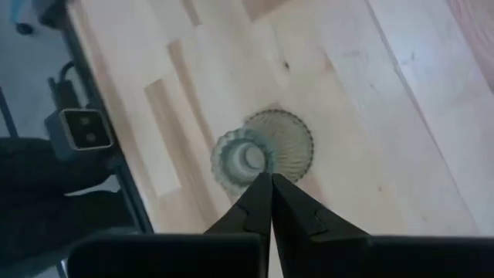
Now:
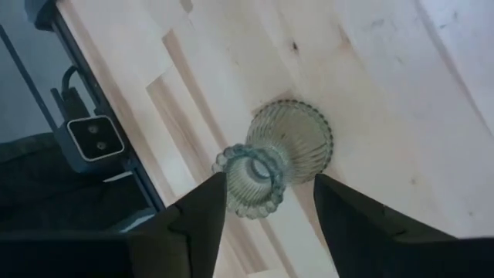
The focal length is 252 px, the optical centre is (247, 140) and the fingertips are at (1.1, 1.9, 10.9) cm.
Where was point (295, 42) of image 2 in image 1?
[286, 61]
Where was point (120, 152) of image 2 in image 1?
[107, 147]
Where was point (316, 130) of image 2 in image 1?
[300, 136]
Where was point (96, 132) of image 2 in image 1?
[87, 124]
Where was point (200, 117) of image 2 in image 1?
[193, 120]
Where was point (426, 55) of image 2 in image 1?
[393, 86]
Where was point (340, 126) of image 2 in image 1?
[322, 136]
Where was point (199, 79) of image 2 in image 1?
[197, 85]
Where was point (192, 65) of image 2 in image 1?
[192, 72]
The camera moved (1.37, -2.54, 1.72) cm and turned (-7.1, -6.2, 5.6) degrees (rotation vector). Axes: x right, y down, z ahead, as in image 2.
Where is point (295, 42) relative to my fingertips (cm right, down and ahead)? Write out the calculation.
Same point in image 1: (286, 61)
Lens distortion: small
Corrected for the turn = (286, 61) rotated by (7.1, 6.2, -5.6) degrees = (307, 18)
Shift in y = 18 − 42 = -24 px
Pixels from centre = 18 − 140 = -122 px
Depth = (focal length × move down − pixels from centre × move ahead) ÷ shift = (252 × (-2.54) − (-122) × 1.72) ÷ (-24) = (-640.08 − (-209.84)) ÷ (-24) = -430.24 ÷ (-24) = 17.9 cm
Right of the camera = (x − centre x) × depth ÷ focal length = (295 − 247) × 17.9 ÷ 252 = 3.4 cm
Down from the camera = (y − centre y) × depth ÷ focal length = (42 − 140) × 17.9 ÷ 252 = -7.0 cm
Offset = (right, down, depth) − fingertips = (3.4, -7.0, 17.9) − (1.1, 1.9, 10.9) = (2.3, -8.9, 7.0) cm
Between the fingers? no
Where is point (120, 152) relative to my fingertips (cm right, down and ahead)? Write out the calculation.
Same point in image 1: (107, 147)
Lens distortion: small
Corrected for the turn = (107, 147) rotated by (7.1, 6.2, -5.6) degrees = (140, 128)
Shift in y = 128 − 152 = -24 px
Pixels from centre = 128 − 140 = -12 px
Depth = (focal length × move down − pixels from centre × move ahead) ÷ shift = (252 × (-2.54) − (-12) × 1.72) ÷ (-24) = (-640.08 − (-20.64)) ÷ (-24) = -619.44 ÷ (-24) = 25.8 cm
Right of the camera ≈ -13.2 cm
Down from the camera ≈ 1.2 cm
Offset = (right, down, depth) − fingertips = (-13.2, 1.2, 25.8) − (1.1, 1.9, 10.9) = (-14.3, -0.7, 14.9) cm
Between the fingers? no
